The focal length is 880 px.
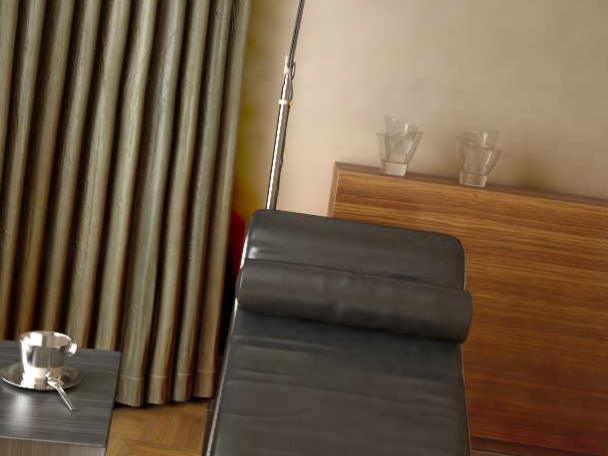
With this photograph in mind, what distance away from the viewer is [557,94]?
3.23 m

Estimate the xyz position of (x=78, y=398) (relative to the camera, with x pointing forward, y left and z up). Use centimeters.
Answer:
(158, 41, -31)

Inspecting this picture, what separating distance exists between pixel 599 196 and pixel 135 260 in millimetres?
1702

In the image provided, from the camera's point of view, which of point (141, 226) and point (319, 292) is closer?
point (319, 292)

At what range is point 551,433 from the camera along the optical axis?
296 cm

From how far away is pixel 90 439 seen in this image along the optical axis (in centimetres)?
141

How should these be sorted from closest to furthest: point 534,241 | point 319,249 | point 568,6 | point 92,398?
point 92,398, point 319,249, point 534,241, point 568,6

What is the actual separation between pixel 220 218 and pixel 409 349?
1.08 metres

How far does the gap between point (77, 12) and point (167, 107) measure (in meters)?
0.41

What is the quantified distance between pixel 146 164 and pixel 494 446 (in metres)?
1.49

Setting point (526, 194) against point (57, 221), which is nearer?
point (57, 221)

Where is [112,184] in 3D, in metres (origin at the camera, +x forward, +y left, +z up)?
(2.81, 0.62, 0.14)

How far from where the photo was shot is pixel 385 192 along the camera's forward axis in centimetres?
284

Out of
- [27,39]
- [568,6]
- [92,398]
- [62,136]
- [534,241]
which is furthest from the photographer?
[568,6]

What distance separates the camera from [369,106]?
3.24 meters

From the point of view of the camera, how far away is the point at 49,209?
2.71 m

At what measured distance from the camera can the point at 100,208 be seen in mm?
2759

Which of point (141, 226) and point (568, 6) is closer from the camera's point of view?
point (141, 226)

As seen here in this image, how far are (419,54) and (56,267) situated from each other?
4.91 feet

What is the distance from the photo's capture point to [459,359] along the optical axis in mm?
2178

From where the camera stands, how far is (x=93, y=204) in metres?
2.75

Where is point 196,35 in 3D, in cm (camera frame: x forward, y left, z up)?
(284, 35, 63)

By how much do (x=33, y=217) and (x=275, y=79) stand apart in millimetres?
1068
